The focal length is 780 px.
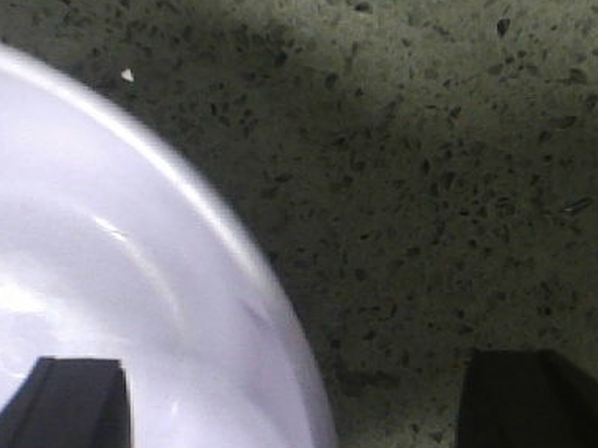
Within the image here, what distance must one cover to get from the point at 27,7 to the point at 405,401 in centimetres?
10.9

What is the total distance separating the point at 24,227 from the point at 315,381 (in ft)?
0.231

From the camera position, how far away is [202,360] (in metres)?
0.146

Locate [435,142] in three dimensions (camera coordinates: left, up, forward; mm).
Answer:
(-27, 16, 153)

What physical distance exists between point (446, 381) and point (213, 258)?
0.061 m

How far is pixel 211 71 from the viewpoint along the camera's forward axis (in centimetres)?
15.1

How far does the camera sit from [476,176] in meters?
0.153

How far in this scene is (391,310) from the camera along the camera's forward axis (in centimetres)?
15.9

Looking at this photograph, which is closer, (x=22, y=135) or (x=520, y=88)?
(x=22, y=135)

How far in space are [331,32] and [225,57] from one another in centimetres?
2.1

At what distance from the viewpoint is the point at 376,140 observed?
0.502ft

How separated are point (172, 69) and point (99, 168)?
3.1 centimetres

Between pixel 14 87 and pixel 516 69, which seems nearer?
pixel 14 87

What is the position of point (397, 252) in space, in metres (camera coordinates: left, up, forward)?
(-0.020, -0.006, 0.157)

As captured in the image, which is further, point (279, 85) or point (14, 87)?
point (279, 85)

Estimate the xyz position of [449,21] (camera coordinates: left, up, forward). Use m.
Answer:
(-0.029, 0.039, 0.149)

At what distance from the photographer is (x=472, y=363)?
115mm

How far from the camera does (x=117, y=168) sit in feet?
0.420

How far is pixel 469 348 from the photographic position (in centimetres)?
16.0

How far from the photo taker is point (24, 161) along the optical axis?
13.4 cm

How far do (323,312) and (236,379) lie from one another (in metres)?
0.028
